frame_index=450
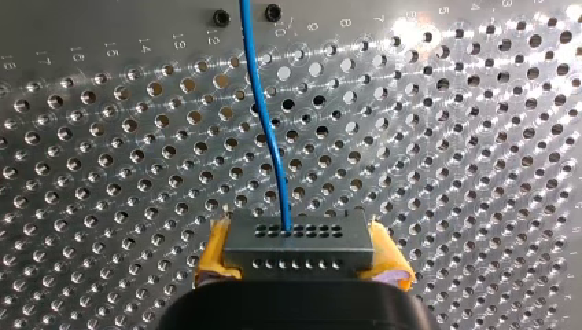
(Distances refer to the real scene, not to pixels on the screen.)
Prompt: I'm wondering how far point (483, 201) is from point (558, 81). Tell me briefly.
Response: Roughly 9.2 centimetres.

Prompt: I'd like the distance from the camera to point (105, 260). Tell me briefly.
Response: Somewhere near 28.8 centimetres.

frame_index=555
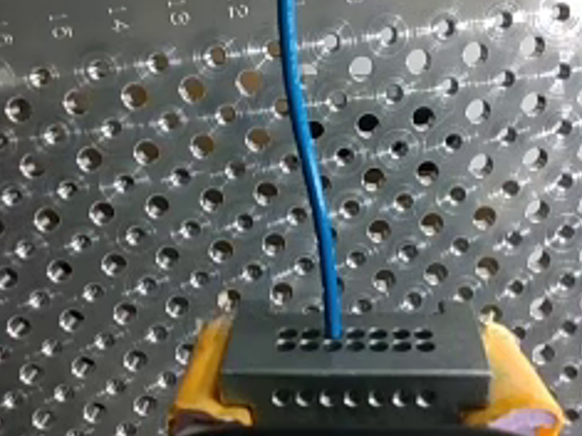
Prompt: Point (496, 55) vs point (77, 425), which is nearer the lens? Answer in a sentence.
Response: It looks like point (496, 55) is nearer.

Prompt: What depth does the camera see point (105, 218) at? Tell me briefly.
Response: Roughly 28.2 centimetres from the viewpoint.

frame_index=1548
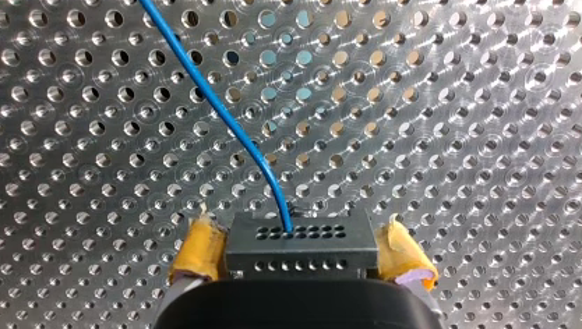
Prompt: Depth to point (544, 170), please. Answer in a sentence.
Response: The camera is 25.8 centimetres from point (544, 170).

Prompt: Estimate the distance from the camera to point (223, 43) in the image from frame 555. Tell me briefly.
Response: 26.1 centimetres.

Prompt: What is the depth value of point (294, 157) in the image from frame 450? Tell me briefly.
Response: About 27.5 centimetres from the camera.

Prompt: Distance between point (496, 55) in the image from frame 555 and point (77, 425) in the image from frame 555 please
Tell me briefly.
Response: About 21.5 centimetres.

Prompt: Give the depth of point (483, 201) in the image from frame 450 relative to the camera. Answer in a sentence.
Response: That's 29.6 centimetres.

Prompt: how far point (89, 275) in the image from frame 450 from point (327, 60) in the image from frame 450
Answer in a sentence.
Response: The distance is about 21.9 centimetres.

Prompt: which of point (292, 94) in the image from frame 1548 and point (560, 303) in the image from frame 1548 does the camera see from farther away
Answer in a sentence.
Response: I think point (560, 303) in the image from frame 1548.

